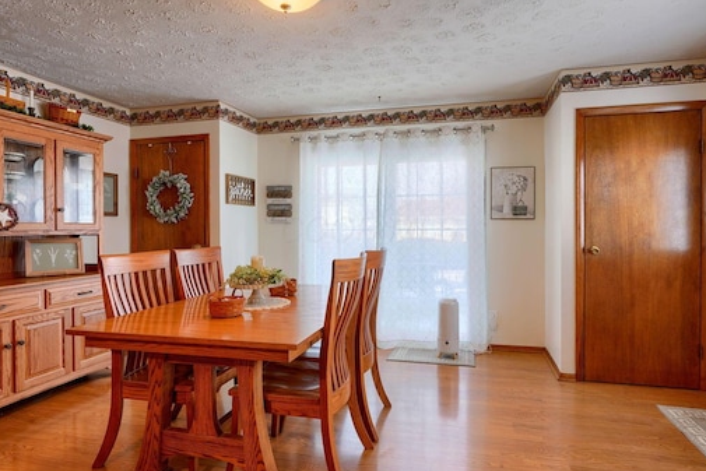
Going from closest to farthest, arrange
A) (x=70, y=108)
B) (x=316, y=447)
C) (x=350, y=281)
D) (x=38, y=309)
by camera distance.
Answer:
(x=350, y=281), (x=316, y=447), (x=38, y=309), (x=70, y=108)

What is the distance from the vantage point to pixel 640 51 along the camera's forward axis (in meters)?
2.71

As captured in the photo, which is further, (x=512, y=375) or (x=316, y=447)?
(x=512, y=375)

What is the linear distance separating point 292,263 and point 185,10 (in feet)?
8.92

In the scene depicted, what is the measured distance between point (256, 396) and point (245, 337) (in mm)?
292

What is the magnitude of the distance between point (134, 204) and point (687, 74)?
4.74 m

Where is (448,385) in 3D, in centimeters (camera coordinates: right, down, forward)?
(70, 109, 309)

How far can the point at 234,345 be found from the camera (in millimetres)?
1614

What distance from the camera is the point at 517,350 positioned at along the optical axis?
3905 millimetres

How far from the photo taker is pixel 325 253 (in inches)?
172

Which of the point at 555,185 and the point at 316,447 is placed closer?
the point at 316,447

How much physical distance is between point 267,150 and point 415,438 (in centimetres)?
330

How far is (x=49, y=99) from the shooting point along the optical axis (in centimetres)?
349

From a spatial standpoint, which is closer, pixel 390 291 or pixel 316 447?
pixel 316 447

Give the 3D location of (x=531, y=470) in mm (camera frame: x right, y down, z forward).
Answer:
(852, 1114, 1997)

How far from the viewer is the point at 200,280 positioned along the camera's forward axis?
277 cm

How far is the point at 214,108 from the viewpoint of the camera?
3.98m

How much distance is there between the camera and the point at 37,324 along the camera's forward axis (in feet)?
9.14

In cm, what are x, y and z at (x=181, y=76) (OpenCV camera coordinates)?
(-132, -123, 329)

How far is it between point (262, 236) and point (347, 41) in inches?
100

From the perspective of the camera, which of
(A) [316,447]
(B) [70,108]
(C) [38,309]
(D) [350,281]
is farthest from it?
(B) [70,108]

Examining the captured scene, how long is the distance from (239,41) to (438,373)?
276 centimetres

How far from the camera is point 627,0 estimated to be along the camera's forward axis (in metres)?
2.09
